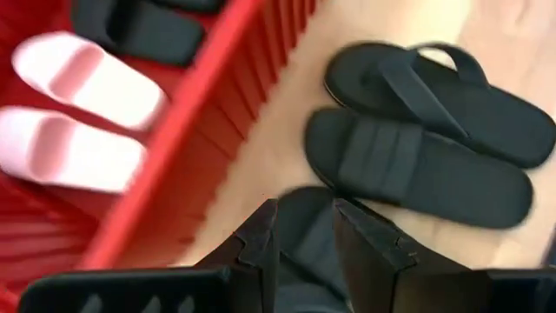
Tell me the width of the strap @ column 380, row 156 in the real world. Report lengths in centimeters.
7.4 centimeters
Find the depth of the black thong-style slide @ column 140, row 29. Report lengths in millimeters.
419 millimeters
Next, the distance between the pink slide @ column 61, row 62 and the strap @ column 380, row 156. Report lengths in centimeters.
43.7 centimeters
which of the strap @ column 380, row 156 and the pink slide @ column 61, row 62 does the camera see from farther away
the pink slide
